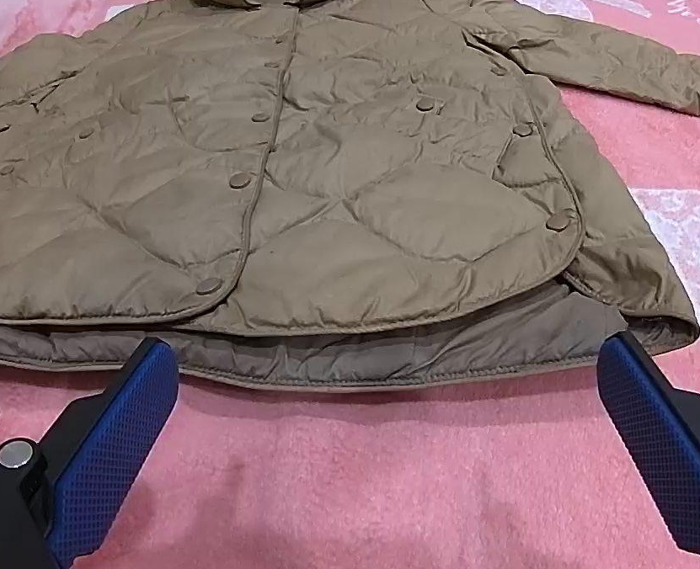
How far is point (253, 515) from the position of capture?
0.20 metres

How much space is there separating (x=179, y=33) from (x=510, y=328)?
1.543ft

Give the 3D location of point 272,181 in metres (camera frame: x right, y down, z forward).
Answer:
(-0.045, -0.059, 0.296)

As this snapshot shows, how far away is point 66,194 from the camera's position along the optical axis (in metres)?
0.30

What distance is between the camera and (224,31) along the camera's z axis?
0.48 meters

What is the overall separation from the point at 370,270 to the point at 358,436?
7.5 centimetres

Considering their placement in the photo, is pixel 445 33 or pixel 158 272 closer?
pixel 158 272

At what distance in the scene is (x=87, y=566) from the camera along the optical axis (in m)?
0.18

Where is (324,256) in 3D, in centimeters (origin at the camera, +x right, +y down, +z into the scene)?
(-1.2, -1.3, 24.5)

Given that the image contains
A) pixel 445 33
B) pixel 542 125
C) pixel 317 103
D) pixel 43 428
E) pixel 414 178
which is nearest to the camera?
pixel 43 428

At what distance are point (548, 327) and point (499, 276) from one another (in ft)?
0.11

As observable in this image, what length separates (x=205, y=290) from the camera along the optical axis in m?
0.23

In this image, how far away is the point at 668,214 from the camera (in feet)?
1.00

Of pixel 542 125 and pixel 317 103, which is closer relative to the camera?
pixel 542 125

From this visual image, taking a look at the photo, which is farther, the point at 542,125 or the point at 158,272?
the point at 542,125

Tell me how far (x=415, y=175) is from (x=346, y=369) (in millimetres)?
128

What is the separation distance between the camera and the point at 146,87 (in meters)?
0.39

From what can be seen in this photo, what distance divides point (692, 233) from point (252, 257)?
27.9 cm

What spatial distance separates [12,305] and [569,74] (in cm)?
45.4

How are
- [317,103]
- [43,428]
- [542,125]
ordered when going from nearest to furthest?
[43,428] → [542,125] → [317,103]

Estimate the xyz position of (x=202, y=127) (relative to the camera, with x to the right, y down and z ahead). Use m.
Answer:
(-0.104, -0.105, 0.339)

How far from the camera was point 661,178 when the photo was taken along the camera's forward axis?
327 millimetres

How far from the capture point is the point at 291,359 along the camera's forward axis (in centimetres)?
22.4
